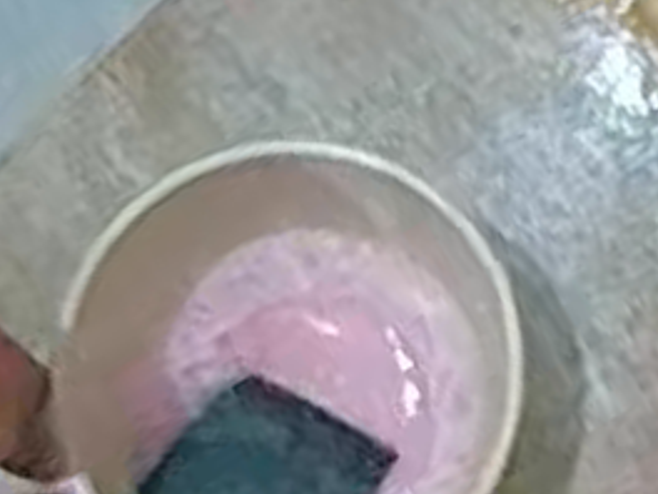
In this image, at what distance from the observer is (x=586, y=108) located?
0.828 metres

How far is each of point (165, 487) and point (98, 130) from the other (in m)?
0.161

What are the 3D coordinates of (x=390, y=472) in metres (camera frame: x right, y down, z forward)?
(0.026, 0.094, 0.797)

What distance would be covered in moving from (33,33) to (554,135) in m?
0.235

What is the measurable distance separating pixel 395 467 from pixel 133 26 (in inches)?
9.04

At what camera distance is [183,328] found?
0.800m

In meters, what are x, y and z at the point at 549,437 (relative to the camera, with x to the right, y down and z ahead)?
(0.093, 0.081, 0.802)

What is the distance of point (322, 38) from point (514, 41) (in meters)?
0.086

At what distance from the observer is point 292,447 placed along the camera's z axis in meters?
0.801

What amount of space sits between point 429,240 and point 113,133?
0.148 meters

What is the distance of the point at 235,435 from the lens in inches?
31.54

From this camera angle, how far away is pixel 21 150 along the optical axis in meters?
0.841

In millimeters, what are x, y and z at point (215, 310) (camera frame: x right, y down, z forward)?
(-47, 26, 802)

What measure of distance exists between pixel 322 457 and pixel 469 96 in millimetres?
171

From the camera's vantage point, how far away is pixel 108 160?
0.839 m

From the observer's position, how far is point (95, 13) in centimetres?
85.7

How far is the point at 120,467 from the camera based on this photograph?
0.791m

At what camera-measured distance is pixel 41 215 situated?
0.832m
